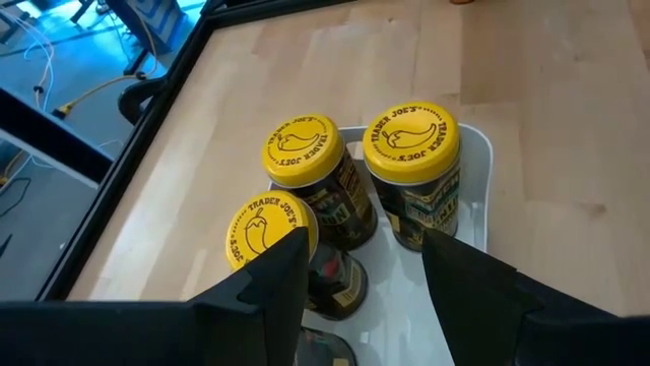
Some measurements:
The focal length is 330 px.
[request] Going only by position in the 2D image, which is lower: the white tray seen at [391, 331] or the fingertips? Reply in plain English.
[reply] The white tray seen at [391, 331] is lower in the 2D image.
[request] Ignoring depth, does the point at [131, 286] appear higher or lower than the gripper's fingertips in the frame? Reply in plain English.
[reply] In the frame, the point at [131, 286] appears lower than the gripper's fingertips.
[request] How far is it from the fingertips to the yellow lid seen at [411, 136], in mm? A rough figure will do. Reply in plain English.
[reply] The yellow lid seen at [411, 136] lies roughly 78 millimetres from the fingertips.
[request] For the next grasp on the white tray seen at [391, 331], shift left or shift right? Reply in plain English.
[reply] To reach the white tray, the hand has to go right.
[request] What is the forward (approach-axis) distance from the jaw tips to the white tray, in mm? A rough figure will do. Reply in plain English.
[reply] The forward distance from the fingertips along the gripper's axis to the white tray is 79 millimetres.
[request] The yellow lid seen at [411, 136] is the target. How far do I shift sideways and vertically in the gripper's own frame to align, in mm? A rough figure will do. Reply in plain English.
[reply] Aligning the claw with the yellow lid seen at [411, 136] in the tool frame takes 32 millimetres right and 22 millimetres up.
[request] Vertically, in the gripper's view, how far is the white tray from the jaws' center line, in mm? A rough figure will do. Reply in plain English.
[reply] To line the gripper up with the white tray in its own frame, it must move 114 millimetres down.
